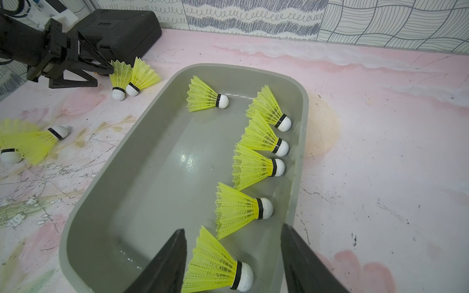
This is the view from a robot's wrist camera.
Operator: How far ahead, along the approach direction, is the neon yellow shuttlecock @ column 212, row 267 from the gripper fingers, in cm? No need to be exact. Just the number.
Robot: 4
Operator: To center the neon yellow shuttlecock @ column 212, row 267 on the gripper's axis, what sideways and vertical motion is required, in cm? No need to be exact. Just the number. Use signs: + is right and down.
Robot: -2, 10
